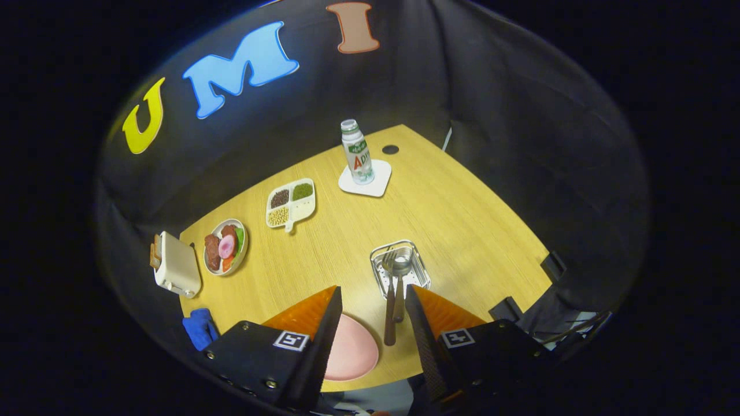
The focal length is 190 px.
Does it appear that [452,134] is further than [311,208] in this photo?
Yes

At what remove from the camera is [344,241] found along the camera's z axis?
415mm

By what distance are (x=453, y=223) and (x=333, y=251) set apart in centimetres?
28.6

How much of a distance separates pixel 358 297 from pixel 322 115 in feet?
2.065

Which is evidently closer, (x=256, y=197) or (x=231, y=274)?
(x=231, y=274)

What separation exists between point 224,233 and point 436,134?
101.6cm

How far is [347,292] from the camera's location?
0.335 metres

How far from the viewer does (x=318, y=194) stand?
0.521 meters

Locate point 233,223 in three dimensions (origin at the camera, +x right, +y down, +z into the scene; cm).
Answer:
(-42.9, 4.5, 44.2)

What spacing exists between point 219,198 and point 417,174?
2.422 ft

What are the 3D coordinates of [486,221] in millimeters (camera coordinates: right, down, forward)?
(275, 30, 401)

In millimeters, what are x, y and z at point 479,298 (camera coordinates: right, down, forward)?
(207, 199, 286)

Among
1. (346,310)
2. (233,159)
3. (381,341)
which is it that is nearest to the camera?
(381,341)

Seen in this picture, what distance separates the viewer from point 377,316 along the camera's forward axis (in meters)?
0.296

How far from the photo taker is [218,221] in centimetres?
48.6

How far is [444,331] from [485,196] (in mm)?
484

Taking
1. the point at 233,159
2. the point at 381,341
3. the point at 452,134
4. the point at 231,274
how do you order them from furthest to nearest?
1. the point at 452,134
2. the point at 233,159
3. the point at 231,274
4. the point at 381,341

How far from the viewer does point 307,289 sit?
1.115ft

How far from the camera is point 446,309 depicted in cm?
9.6

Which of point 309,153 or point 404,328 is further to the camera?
point 309,153

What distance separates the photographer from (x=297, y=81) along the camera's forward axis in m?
0.399

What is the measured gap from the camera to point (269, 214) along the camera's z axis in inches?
18.36

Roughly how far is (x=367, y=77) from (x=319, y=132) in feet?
0.974
